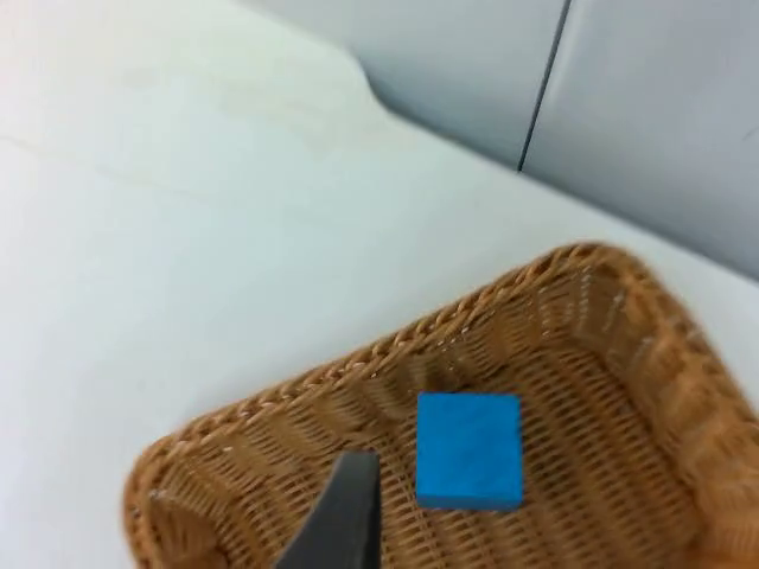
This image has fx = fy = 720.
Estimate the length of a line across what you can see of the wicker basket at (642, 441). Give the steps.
Actual size ≈ 24.5 cm
Edges: (226, 406), (747, 405)
Size in pixels = √((747 − 226)² + (406 − 405)²) = 521 px
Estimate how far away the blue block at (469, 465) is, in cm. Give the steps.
Actual size ≈ 5.6 cm
Edges: (469, 394), (469, 509)
Size in pixels = 509 − 394 = 115 px
Depth = focal length × actual size / size in pixels = 720 × 5.6 / 115 = 35.1 cm
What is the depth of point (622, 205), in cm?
51.1
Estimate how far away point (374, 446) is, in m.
0.39
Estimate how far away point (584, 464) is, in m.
0.38
